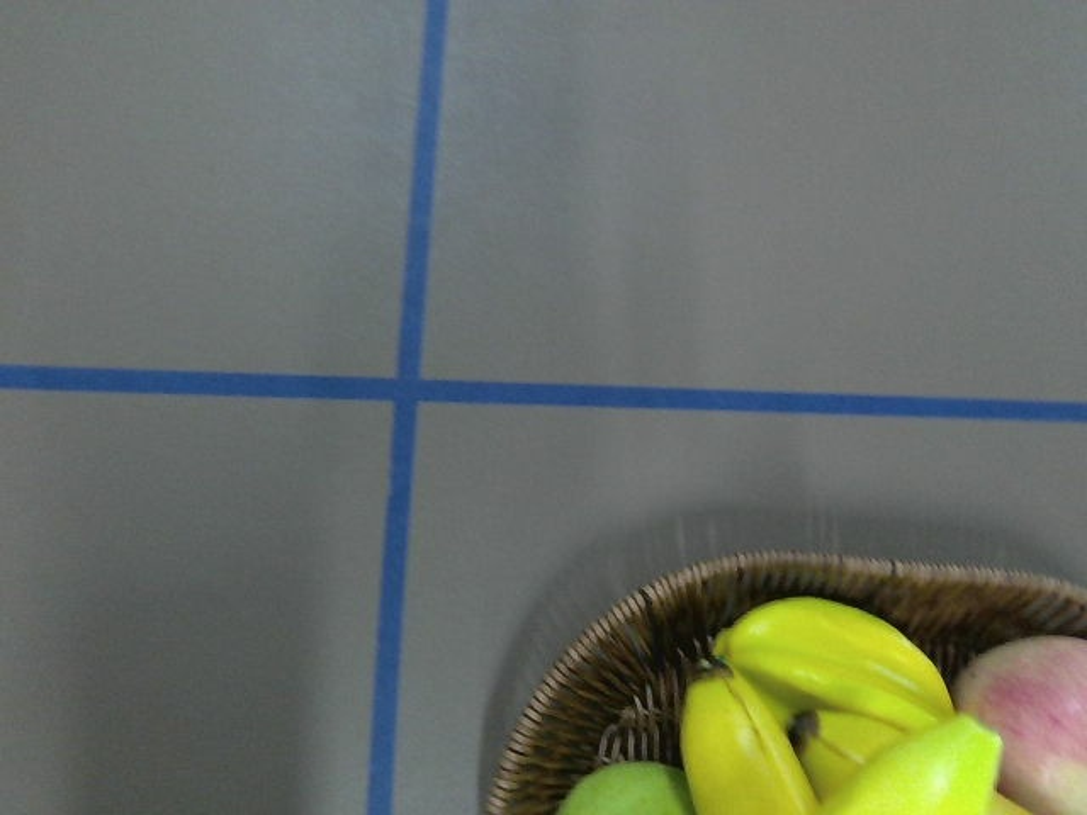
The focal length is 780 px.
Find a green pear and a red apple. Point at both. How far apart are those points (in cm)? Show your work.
Green pear: at (629, 788), depth ≈ 26.1 cm
Red apple: at (1025, 686), depth ≈ 28.0 cm
Difference across the image ≈ 14.6 cm
Depth difference = 28.0 - 26.1 = 1.9 cm
Total distance = √(difference across the image² + depth difference²) = √(14.6² + 1.9²) = 14.7 cm
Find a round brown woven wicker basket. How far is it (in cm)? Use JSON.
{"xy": [605, 703], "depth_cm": 29.1}
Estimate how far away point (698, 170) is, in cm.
36.6
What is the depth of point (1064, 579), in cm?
36.4
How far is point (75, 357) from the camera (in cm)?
31.7
